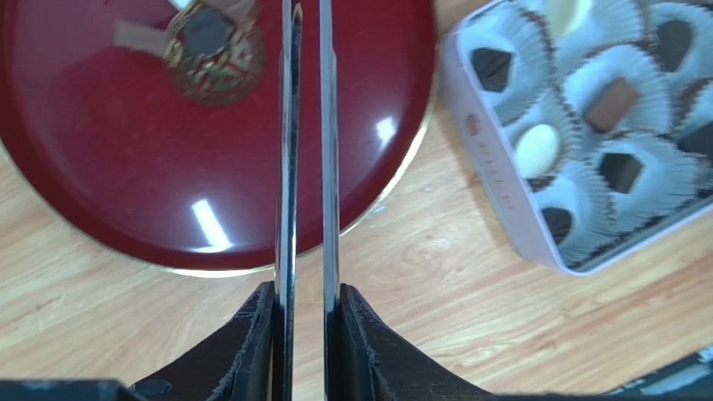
Scanning the gripper right-to-left across the camera view, does it line up with the chocolate at (612, 107) before or after crossing where it is now?
Before.
To grab the chocolate at (612, 107), should the gripper head left or right in the camera's view?
Right.
